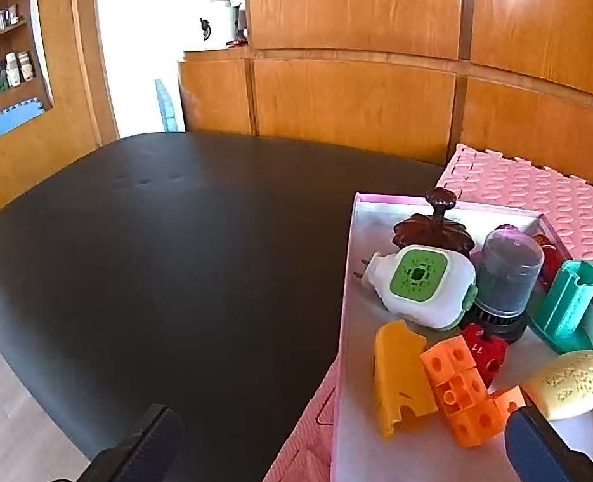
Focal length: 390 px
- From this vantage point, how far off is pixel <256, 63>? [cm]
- Around 68.6 centimetres.
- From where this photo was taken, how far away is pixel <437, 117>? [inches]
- Roughly 22.4 inches.
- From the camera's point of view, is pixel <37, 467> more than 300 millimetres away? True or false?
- True
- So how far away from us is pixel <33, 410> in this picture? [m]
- It's 0.850 metres away.
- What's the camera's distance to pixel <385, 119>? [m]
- It's about 0.617 metres away.
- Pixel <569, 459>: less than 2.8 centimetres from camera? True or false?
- False
